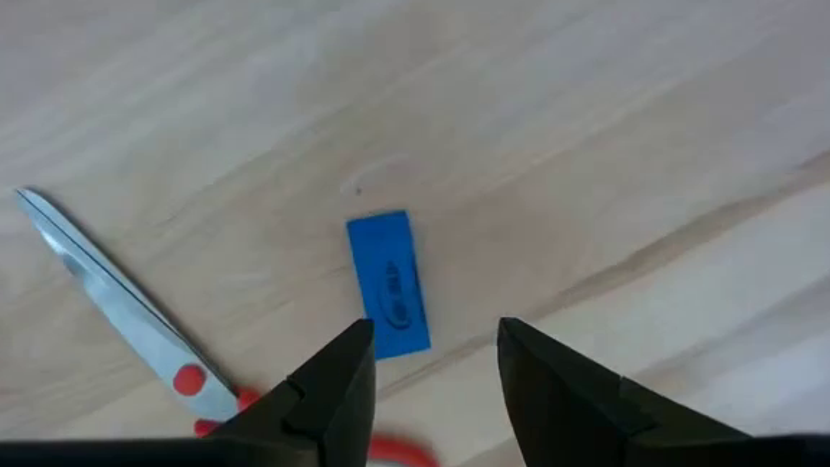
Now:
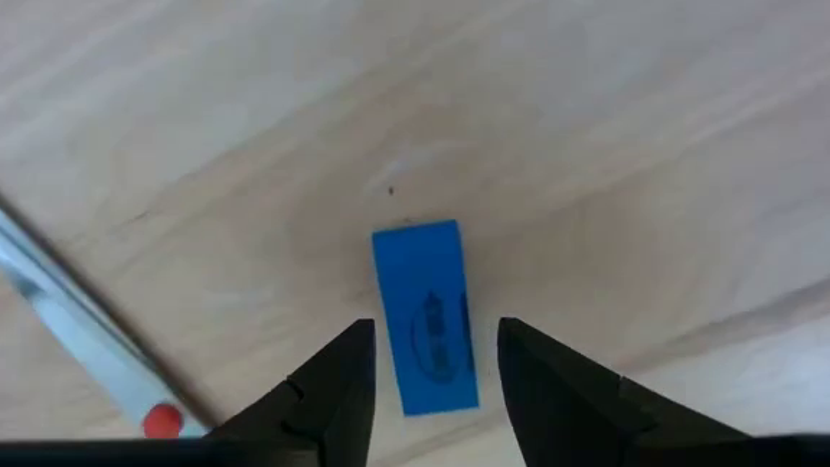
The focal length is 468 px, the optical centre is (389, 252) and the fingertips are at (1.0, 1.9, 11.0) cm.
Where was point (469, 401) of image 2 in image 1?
[423, 344]
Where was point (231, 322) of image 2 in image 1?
[241, 295]
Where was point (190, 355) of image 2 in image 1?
[210, 324]
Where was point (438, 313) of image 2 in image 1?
[396, 277]
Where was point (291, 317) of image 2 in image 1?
[285, 290]
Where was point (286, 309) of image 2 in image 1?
[281, 284]
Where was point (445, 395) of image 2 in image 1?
[405, 340]
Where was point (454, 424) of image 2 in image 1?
[413, 367]
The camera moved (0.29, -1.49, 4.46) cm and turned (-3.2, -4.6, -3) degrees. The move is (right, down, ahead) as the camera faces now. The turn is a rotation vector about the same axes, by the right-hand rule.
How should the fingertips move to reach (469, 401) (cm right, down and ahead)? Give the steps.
Match in image 1: (423, 344)
Lens distortion: small
With the camera's turn undone = (423, 344) rotated by (3.2, 4.6, 3) degrees = (456, 320)
Shift in y = 320 - 401 = -81 px
Pixels from centre = 320 - 252 = 68 px
Depth = (focal length · move down - pixels from centre · move ahead) / shift = (468 · (-1.49) - 68 · 4.46) / (-81) = (-697.32 - 303.28) / (-81) = -1000.6 / (-81) = 12.4 cm
Right of the camera = (x - centre x) · depth / focal length = (469 - 389) · 12.4 / 468 = 2.1 cm
Down from the camera = (y - centre y) · depth / focal length = (401 - 252) · 12.4 / 468 = 3.9 cm
Offset = (right, down, depth) - fingertips = (2.1, 3.9, 12.4) - (1.0, 1.9, 11.0) = (1.1, 2.0, 1.4) cm
Is that point where the fingertips would close? no
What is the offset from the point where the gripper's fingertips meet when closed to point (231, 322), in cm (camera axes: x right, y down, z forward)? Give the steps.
Match in image 1: (241, 295)
Lens distortion: small
With the camera's turn undone = (241, 295) rotated by (3.2, 4.6, 3) degrees = (280, 261)
Shift in y = 261 - 322 = -61 px
Pixels from centre = 261 - 252 = 9 px
Depth = (focal length · move down - pixels from centre · move ahead) / shift = (468 · (-1.49) - 9 · 4.46) / (-61) = (-697.32 - 40.14) / (-61) = -737.46 / (-61) = 12.1 cm
Right of the camera = (x - centre x) · depth / focal length = (231 - 389) · 12.1 / 468 = -4.1 cm
Down from the camera = (y - centre y) · depth / focal length = (322 - 252) · 12.1 / 468 = 1.8 cm
Offset = (right, down, depth) - fingertips = (-4.1, 1.8, 12.1) - (1.0, 1.9, 11.0) = (-5.1, -0.1, 1.1) cm
Is that point where the fingertips would close? no
